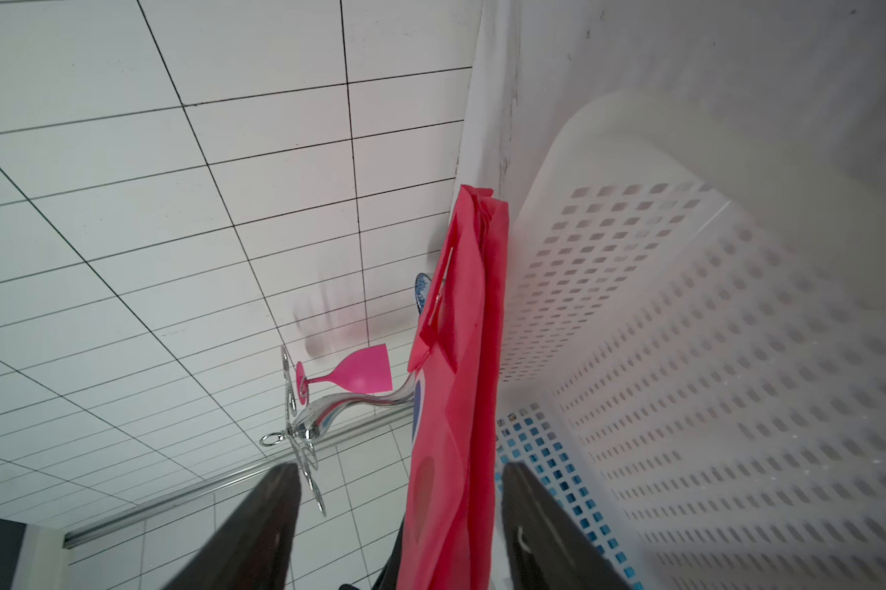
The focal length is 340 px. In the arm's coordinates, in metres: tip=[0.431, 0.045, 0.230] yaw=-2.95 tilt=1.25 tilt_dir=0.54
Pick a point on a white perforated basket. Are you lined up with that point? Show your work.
White perforated basket: pixel (697, 382)
Going straight down, the gripper lands at: (875, 293)
Gap right in the picture ≈ -0.018 m
Gap up in the picture ≈ -0.096 m
Picture right, in the arm's axes = (cos(yaw), sin(yaw)) = (cos(-2.95), sin(-2.95)) = (-0.982, -0.190)
Picture up, in the arm's axes = (-sin(yaw), cos(yaw)) = (0.190, -0.982)
Move = gap right * picture right + gap up * picture up = -0.018 * (-0.982, -0.190) + (-0.096) * (0.190, -0.982) = (-0.001, 0.098) m
Target = tip + move = (0.431, 0.045) + (-0.001, 0.098) = (0.430, 0.143) m
Length of the move = sqrt((-0.001)^2 + 0.098^2) = 0.098 m
Lined up (within 0.02 m)? 0.098 >= 0.02, so no
